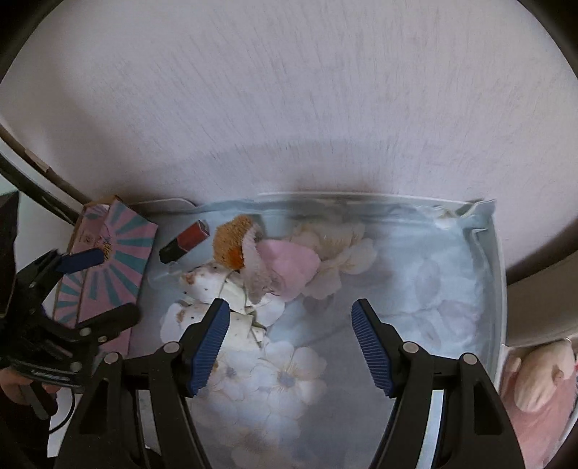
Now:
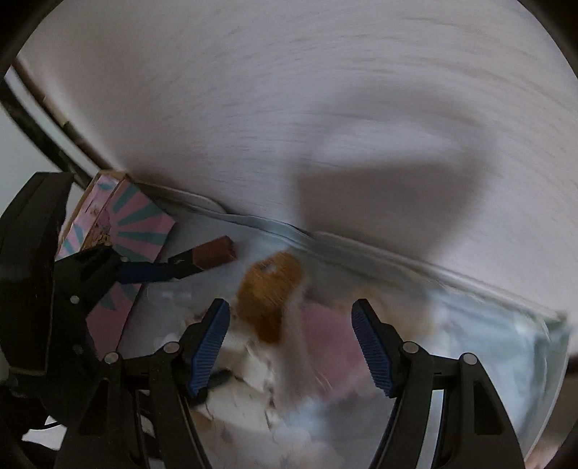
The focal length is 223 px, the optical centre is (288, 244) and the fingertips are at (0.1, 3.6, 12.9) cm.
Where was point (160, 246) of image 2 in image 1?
[150, 248]
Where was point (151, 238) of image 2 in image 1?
[142, 243]
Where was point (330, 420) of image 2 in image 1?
[304, 326]
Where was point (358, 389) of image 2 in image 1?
[314, 294]
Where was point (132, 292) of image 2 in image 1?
[134, 289]
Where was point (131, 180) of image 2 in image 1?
[119, 199]
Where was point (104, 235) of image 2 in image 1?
[106, 245]
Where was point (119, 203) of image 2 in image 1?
[114, 218]
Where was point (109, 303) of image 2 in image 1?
[116, 302]
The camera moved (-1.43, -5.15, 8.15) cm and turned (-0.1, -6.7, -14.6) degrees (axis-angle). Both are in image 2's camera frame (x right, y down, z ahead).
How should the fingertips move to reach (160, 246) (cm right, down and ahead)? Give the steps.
Match in image 1: (150, 248)
Lens distortion: too large to triangulate
Depth by eye: about 26.1 cm
Right of the camera: about -17.0 cm
Down from the camera: about 0.3 cm
Offset = (right, down, depth) - fingertips = (-17.0, 0.3, 26.1) - (0.1, 3.6, 12.9) = (-17.1, -3.3, 13.2) cm
If I closed now, would that point be between the fingertips? no
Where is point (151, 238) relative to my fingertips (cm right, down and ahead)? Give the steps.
Match in image 1: (142, 243)
Lens distortion: too large to triangulate
Depth by eye: about 24.9 cm
Right of the camera: about -17.7 cm
Down from the camera: about -0.8 cm
Offset = (right, down, depth) - fingertips = (-17.7, -0.8, 24.9) - (0.1, 3.6, 12.9) = (-17.8, -4.4, 12.0) cm
If I closed now, would that point be between the fingertips? no
